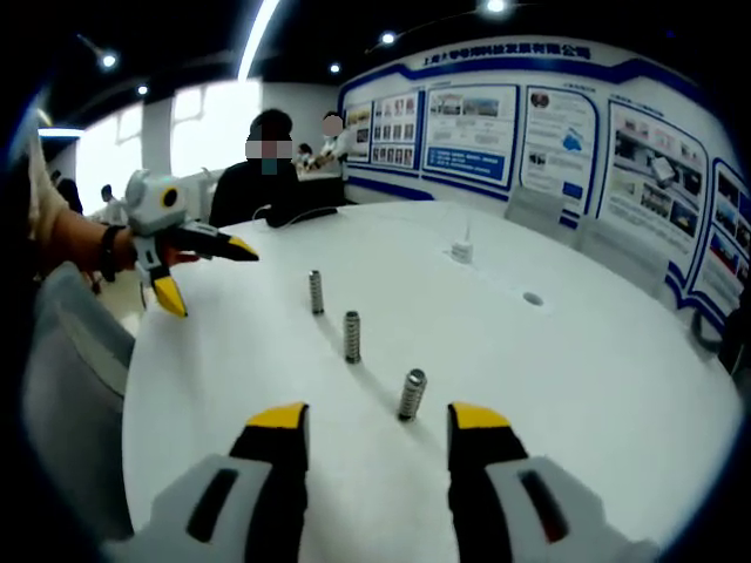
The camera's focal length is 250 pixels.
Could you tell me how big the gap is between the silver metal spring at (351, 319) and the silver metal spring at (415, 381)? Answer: 6.8 centimetres
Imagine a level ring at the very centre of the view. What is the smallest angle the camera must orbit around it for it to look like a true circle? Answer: 61°
